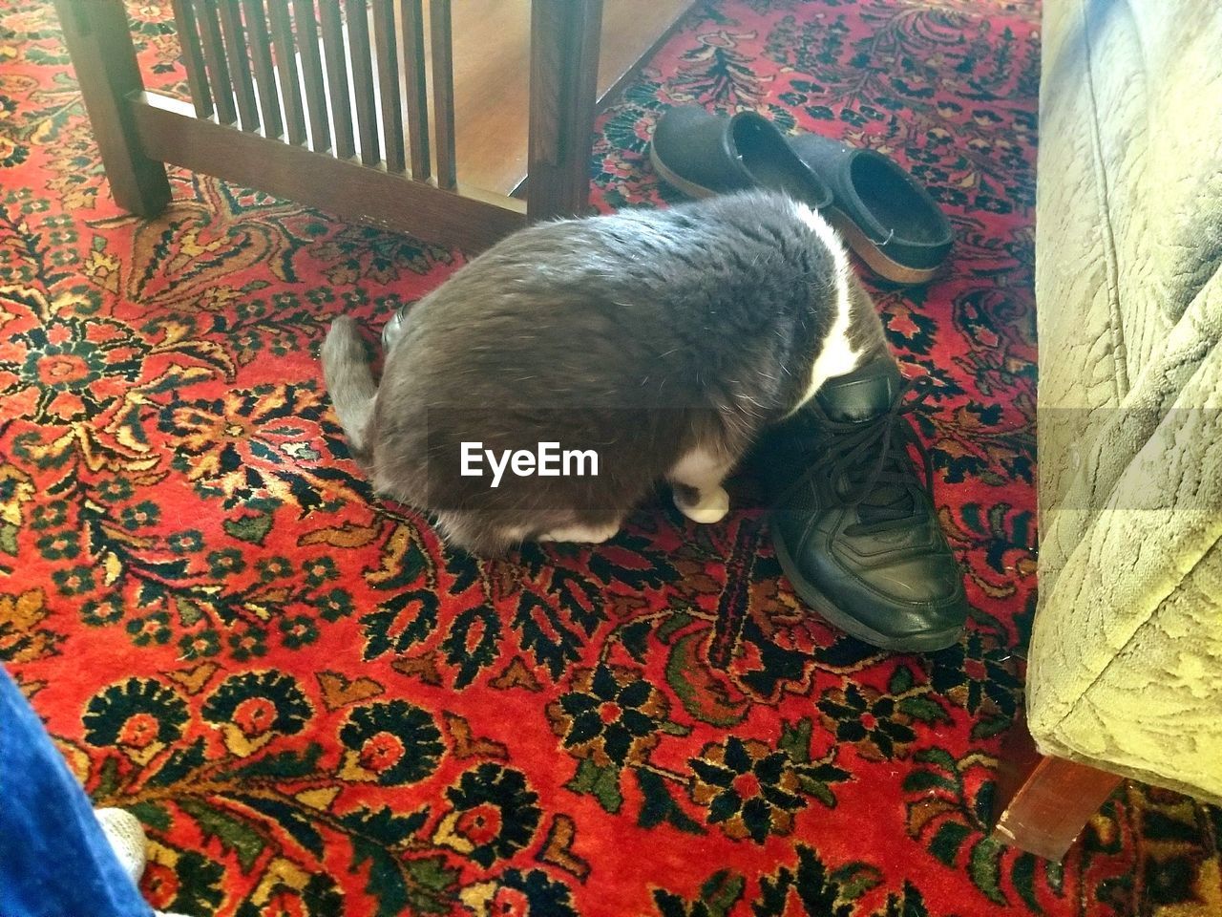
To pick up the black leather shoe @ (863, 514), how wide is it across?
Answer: roughly 12.2cm
